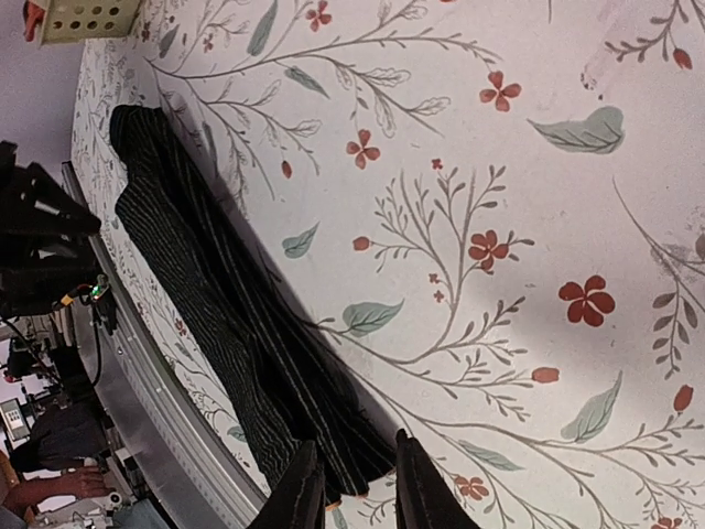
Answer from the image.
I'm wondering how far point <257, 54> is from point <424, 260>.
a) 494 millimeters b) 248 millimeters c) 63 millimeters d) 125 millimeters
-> d)
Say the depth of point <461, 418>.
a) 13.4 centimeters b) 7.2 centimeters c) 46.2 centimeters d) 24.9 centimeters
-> a)
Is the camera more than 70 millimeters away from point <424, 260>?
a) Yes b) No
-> a)
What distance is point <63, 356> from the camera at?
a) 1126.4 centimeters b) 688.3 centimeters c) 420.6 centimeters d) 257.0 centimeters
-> d)
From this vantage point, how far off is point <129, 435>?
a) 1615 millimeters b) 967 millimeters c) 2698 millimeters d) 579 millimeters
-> d)
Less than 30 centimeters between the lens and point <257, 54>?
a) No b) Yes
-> b)
